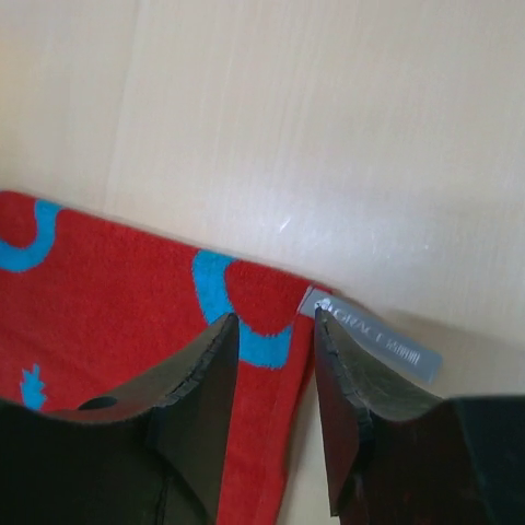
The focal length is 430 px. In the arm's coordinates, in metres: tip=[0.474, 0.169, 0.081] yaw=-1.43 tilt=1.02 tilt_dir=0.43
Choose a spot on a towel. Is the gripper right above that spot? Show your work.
Towel: at (83, 300)
Where the gripper would land: (328, 316)
Gap right in the picture ~ -0.155 m
Gap up in the picture ~ 0.010 m
Picture right, in the arm's axes = (cos(yaw), sin(yaw)) = (cos(-1.43), sin(-1.43)) = (0.140, -0.990)
Picture up, in the arm's axes = (-sin(yaw), cos(yaw)) = (0.990, 0.140)
Move = gap right * picture right + gap up * picture up = -0.155 * (0.140, -0.990) + 0.010 * (0.990, 0.140) = (-0.012, 0.155) m
Target = tip + move = (0.474, 0.169) + (-0.012, 0.155) = (0.462, 0.324) m
Distance to move = sqrt((-0.012)**2 + 0.155**2) = 0.155 m
Lined up (within 0.02 m)? 0.155 >= 0.02, so no
